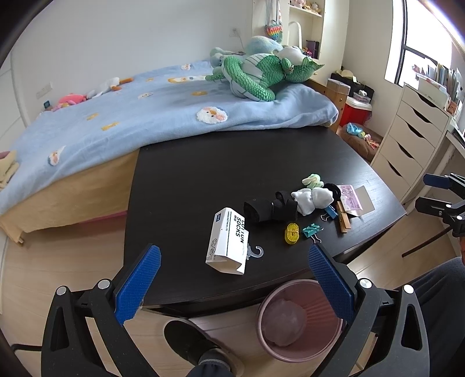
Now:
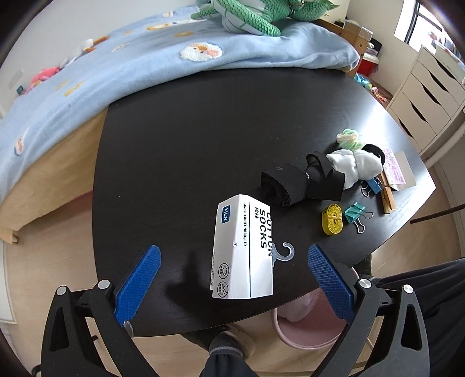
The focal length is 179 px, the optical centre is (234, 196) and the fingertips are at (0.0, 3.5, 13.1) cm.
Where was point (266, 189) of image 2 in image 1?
[246, 213]
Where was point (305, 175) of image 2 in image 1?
[270, 204]
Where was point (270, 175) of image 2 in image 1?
[248, 203]
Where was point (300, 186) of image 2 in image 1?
[267, 210]
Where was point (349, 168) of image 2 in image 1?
[306, 199]
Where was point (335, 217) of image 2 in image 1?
[293, 231]
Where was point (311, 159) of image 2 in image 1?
[278, 195]
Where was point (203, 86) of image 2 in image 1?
[212, 143]
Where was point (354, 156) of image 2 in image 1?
[311, 191]
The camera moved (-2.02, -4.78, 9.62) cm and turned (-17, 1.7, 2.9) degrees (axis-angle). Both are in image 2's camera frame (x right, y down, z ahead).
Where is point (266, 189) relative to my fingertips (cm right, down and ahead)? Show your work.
In image 1: (246, 213)
Lens distortion: small
With the camera's turn undone = (246, 213) rotated by (17, -1.7, -2.9) degrees = (240, 159)
Parallax in y = 159 - 189 = -30 px
Pixels from centre = 159 - 196 = -37 px
Depth = (focal length * move down - pixels from centre * move ahead) / parallax = (179 * (-4.78) - (-37) * 9.62) / (-30) = (-855.62 - (-355.94)) / (-30) = -499.68 / (-30) = 16.7 cm
Right of the camera = (x - centre x) * depth / focal length = (266 - 234) * 16.7 / 179 = 3.0 cm
Down from the camera = (y - centre y) * depth / focal length = (189 - 196) * 16.7 / 179 = -0.7 cm
From the fingertips = (right, down, depth) - fingertips = (3.0, -0.7, 16.7) - (0.0, 3.5, 13.1) = (3.0, -4.2, 3.6) cm
Between the fingers? no
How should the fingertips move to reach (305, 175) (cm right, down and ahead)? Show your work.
In image 1: (270, 204)
Lens distortion: too large to triangulate
Depth ~ 15.0 cm
Right of the camera ~ 6.3 cm
Down from the camera ~ -1.9 cm
From the fingertips = (right, down, depth) - fingertips = (6.3, -1.9, 15.0) - (0.0, 3.5, 13.1) = (6.3, -5.4, 1.9) cm
Between the fingers? no
